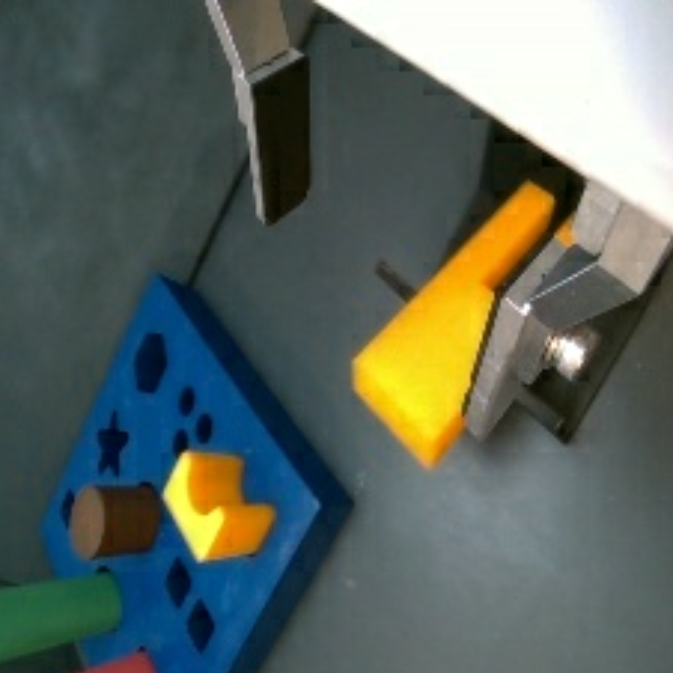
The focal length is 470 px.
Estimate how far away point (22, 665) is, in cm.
44.6
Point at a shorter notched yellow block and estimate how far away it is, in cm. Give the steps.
Location: (203, 492)
Endpoints: (177, 526), (239, 491)
Size in the image = √((239 - 177)² + (526 - 491)²) = 71 px
True size ≈ 4.9 cm
Distance from the camera = focal length · true size / size in the image = 470 · 4.9 / 71 = 32.4 cm
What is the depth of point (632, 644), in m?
0.26
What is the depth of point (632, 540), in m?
0.26
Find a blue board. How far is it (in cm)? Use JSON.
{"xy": [177, 382], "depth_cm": 37.9}
